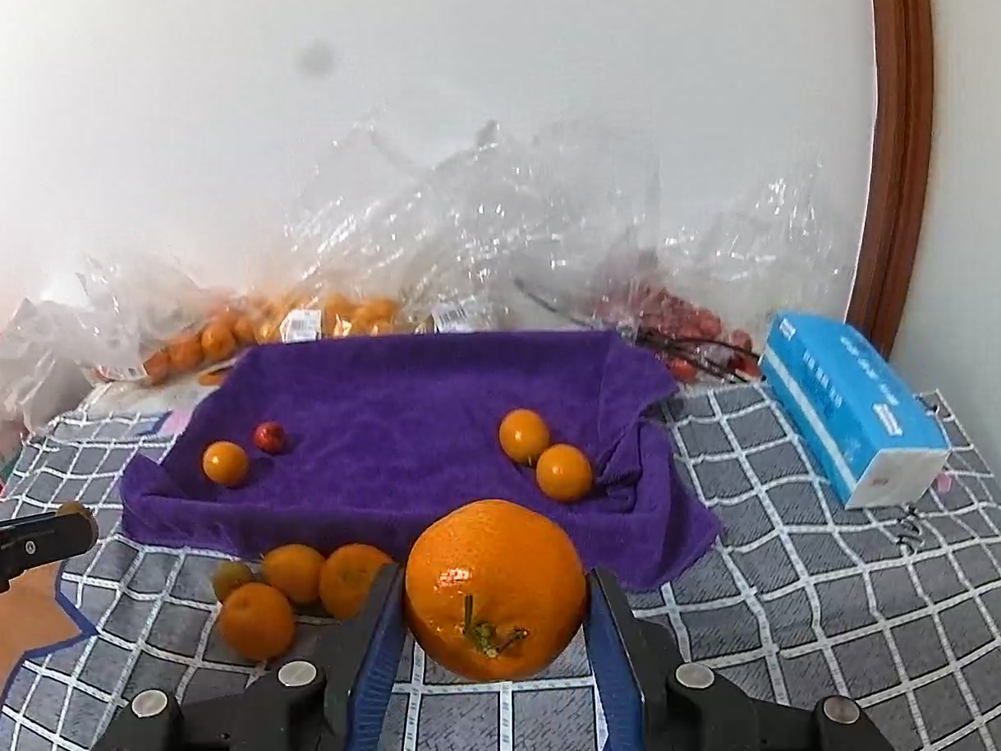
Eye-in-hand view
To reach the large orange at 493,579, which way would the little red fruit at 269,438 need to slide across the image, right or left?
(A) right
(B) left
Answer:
(A) right
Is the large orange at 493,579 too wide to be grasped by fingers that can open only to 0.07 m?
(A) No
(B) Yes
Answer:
(A) No
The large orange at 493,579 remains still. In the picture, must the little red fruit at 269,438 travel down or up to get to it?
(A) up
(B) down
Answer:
(B) down
